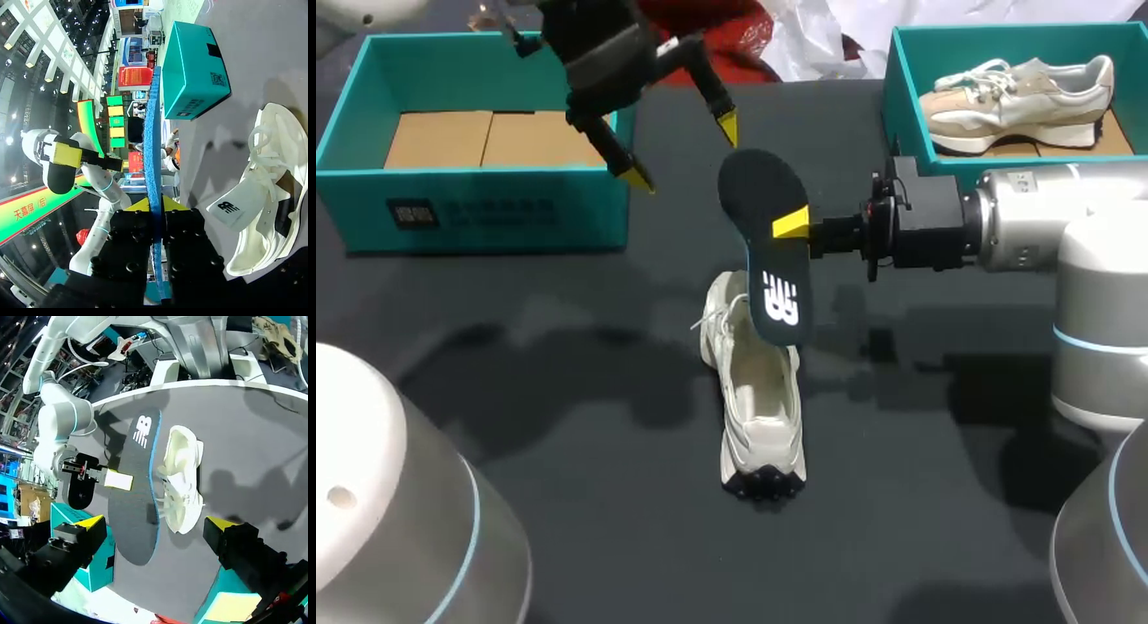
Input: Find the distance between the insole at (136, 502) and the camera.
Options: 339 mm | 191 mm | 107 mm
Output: 191 mm
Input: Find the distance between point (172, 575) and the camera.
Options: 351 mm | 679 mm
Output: 351 mm
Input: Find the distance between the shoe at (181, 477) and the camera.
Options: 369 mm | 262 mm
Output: 262 mm
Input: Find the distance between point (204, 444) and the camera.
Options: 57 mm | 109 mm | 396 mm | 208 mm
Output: 396 mm
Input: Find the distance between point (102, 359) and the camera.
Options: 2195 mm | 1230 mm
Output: 2195 mm
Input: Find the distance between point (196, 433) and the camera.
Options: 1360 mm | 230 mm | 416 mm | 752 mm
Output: 416 mm
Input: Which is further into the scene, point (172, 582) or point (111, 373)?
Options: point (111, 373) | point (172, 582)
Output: point (111, 373)
